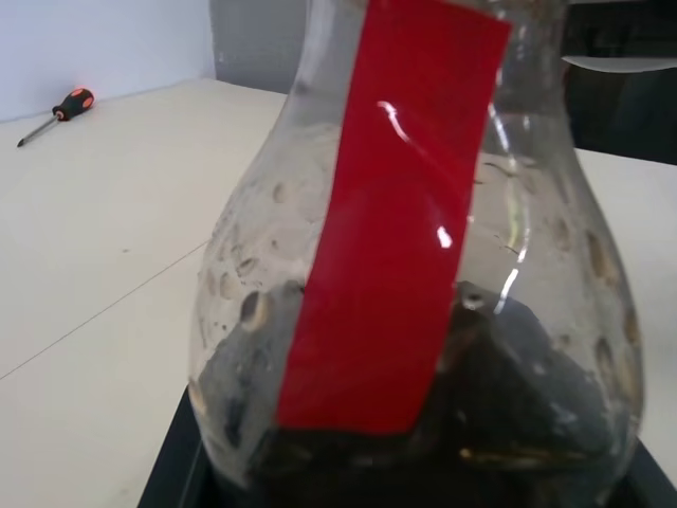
- straight-line distance the bottle at (422, 319) to the spot at pixel (73, 338) (centimetres): 23.4
- straight-line distance the spot at pixel (326, 470) to the spot at pixel (38, 330) (centimetres): 24.7
- straight-line distance the spot at pixel (78, 332) to the spot at pixel (406, 392) (centimetres): 23.6
- straight-line distance the spot at pixel (69, 350) to the spot at pixel (327, 359) (centimetres): 21.8
- shallower of the bottle at (422, 319) and the spot at pixel (69, 350): bottle at (422, 319)
- the spot at pixel (78, 332) vs the spot at pixel (326, 470) farther: spot at pixel (78, 332)
- measured depth of the spot at pixel (327, 359) (centimetres): 6.3
- distance from camera to the spot at pixel (406, 392) (centimetres): 6.0
